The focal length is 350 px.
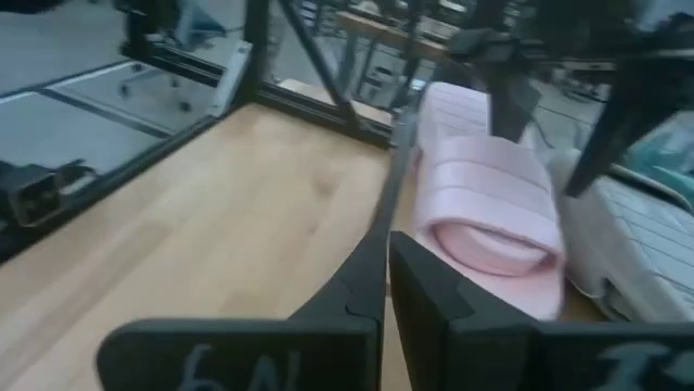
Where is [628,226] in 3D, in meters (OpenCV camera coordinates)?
(0.179, 0.020, 0.220)

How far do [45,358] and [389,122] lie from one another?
653 millimetres

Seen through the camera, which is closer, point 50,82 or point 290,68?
point 290,68

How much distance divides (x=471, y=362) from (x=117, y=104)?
255.2 centimetres

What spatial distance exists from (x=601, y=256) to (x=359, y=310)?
0.771ft

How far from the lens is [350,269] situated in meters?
0.075

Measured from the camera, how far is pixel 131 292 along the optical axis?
0.315 meters

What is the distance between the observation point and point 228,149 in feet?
1.768

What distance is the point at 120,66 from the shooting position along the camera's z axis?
248.4 centimetres

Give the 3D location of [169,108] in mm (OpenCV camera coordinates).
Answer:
(-1130, -558, 2219)

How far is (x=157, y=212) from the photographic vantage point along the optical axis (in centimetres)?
40.0

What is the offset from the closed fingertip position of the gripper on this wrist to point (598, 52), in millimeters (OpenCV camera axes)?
(140, -104, 98)

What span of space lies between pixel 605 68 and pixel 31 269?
46.9 centimetres

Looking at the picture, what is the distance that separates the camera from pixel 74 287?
305 millimetres

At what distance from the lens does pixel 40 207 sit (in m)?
0.327

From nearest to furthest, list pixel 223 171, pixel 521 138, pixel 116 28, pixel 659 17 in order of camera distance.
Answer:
1. pixel 659 17
2. pixel 521 138
3. pixel 223 171
4. pixel 116 28

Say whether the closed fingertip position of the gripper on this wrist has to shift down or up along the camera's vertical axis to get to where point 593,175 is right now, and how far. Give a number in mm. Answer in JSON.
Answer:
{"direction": "up", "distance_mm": 31}

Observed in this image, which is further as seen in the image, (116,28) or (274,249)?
(116,28)

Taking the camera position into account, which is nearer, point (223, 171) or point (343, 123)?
point (223, 171)

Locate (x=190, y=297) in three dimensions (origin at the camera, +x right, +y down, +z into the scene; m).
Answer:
(-0.147, 0.095, 0.327)

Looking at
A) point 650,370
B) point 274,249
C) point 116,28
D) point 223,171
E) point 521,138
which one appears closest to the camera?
point 650,370

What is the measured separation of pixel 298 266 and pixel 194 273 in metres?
0.107

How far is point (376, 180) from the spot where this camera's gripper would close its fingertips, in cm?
46.8

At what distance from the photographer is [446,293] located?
6.6 cm

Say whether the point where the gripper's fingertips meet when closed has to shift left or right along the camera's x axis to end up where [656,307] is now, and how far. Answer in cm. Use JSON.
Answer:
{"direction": "right", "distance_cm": 15.2}

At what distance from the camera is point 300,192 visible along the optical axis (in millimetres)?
499

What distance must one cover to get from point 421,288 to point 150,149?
50.8cm
